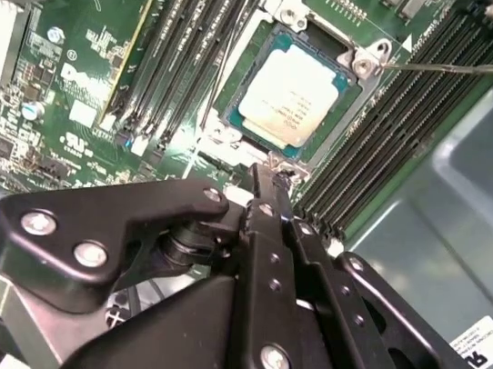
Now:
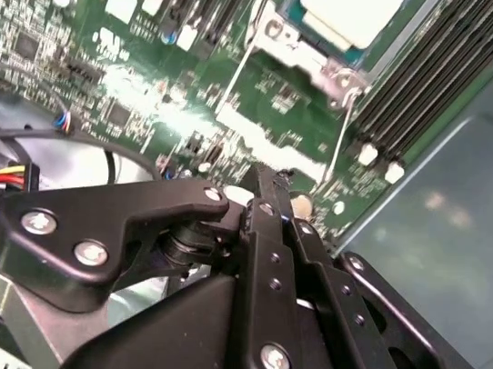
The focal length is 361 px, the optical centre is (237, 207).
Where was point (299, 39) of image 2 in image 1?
[241, 139]
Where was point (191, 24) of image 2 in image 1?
[144, 131]
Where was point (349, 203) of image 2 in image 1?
hidden
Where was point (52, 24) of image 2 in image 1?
[24, 130]
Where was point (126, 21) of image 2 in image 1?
[89, 126]
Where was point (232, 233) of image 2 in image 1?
on the gripper
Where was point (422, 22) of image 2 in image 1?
[350, 121]
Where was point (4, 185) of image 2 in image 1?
out of view
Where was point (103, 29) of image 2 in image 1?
[68, 133]
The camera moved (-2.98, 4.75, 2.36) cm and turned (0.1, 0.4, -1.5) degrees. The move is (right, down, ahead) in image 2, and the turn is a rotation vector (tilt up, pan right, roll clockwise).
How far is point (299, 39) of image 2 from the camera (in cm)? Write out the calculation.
In image 1: (241, 139)
Lens distortion: small
With the camera's turn undone = (241, 139) rotated by (-0.1, -0.4, 1.5) degrees = (240, 140)
Disparity in y = 140 - 39 = 101 px
Pixels from centre = 140 - 207 = -67 px
Depth = (focal length * move down - pixels from centre * move ahead) / disparity = (361 * 4.75 - (-67) * 2.36) / 101 = (1714.75 - (-158.12)) / 101 = 1872.87 / 101 = 18.5 cm
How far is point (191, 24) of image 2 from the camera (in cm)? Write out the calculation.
In image 1: (144, 131)
Lens distortion: small
With the camera's turn undone = (144, 131) rotated by (-0.1, -0.4, 1.5) degrees = (143, 129)
Disparity in y = 129 - 24 = 105 px
Pixels from centre = 129 - 207 = -78 px
Depth = (focal length * move down - pixels from centre * move ahead) / disparity = (361 * 4.75 - (-78) * 2.36) / 105 = (1714.75 - (-184.08)) / 105 = 1898.83 / 105 = 18.1 cm
